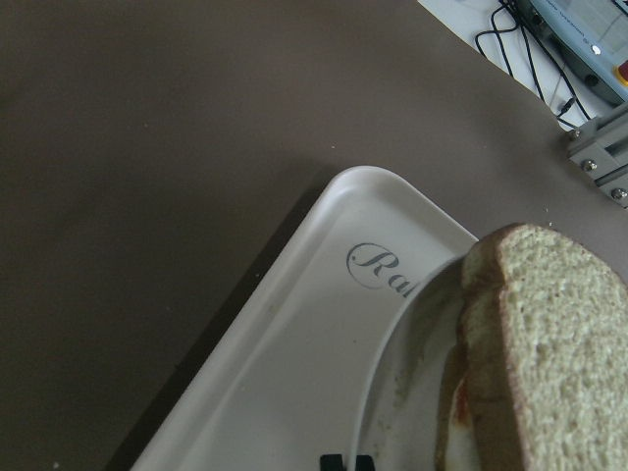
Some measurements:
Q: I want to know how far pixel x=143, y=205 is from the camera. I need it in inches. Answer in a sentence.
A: The estimated depth of pixel x=143, y=205 from the camera is 7.9 inches.
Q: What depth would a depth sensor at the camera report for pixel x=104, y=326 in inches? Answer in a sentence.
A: The distance between the camera and pixel x=104, y=326 comes out to 6.9 inches.
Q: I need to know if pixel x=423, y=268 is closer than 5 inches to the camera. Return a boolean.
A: false
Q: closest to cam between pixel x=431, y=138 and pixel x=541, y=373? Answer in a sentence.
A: Out of pixel x=431, y=138 and pixel x=541, y=373, closest to the camera is pixel x=541, y=373.
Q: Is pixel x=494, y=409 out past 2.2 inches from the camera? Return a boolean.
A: true
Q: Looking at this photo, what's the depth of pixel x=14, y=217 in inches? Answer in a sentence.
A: Pixel x=14, y=217 appears at a camera distance of 7.0 inches.
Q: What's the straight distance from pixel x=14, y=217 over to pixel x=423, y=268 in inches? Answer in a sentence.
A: The direct distance between pixel x=14, y=217 and pixel x=423, y=268 works out to 7.5 inches.
